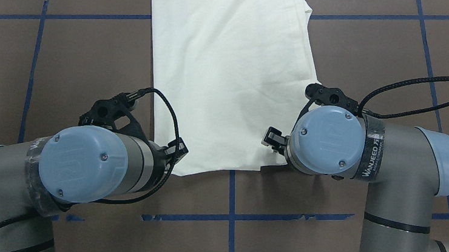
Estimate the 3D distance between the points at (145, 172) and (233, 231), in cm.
29.2
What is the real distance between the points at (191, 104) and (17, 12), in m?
0.430
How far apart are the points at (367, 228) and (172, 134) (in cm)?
42.4
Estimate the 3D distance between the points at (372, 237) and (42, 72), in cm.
68.8
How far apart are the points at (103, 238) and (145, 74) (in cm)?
30.9
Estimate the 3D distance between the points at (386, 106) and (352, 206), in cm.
20.6
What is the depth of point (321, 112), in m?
0.480
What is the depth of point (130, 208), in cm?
76.2
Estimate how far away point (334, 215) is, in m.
0.762
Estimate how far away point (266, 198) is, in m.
0.770
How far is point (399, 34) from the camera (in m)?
0.893
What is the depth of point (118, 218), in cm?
75.7
